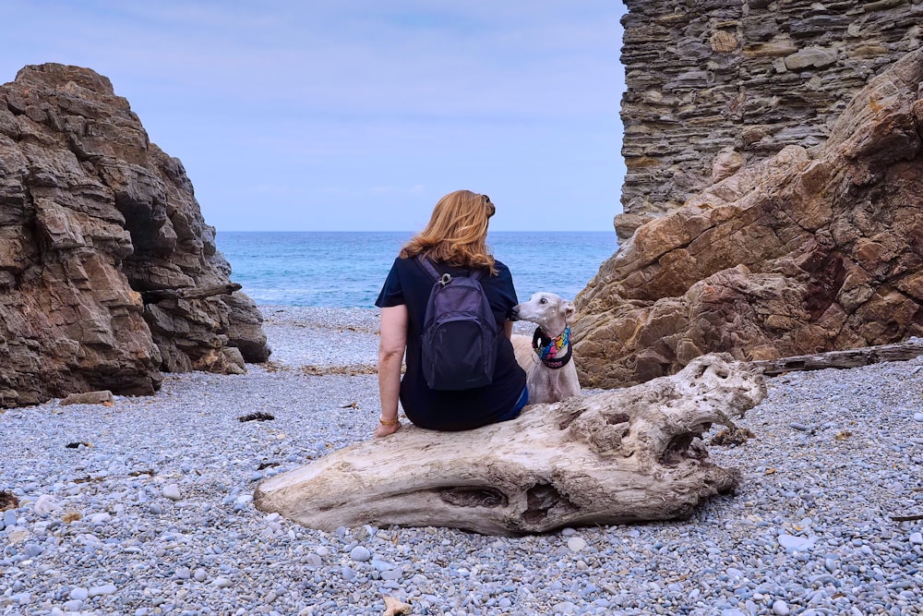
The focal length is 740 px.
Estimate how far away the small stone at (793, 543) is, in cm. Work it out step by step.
Opposite edges: (777, 541), (813, 546)
Physical span ≈ 19.9 cm
Apparent span = √((813 - 777)² + (546 - 541)²) = 36 px
Distance from the camera = focal length · physical span / apparent span = 740 · 19.9 / 36 = 409.1 cm
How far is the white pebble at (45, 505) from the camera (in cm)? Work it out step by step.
Opposite edges: (33, 510), (56, 500)
Physical span ≈ 16.9 cm
Apparent span = √((56 - 33)² + (510 - 500)²) = 25 px
Distance from the camera = focal length · physical span / apparent span = 740 · 16.9 / 25 = 500.2 cm
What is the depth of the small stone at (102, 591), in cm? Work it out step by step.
Opposite edges: (88, 593), (117, 588)
Physical span ≈ 15.0 cm
Apparent span = √((117 - 88)² + (593 - 588)²) = 29 px
Distance from the camera = focal length · physical span / apparent span = 740 · 15.0 / 29 = 382.8 cm
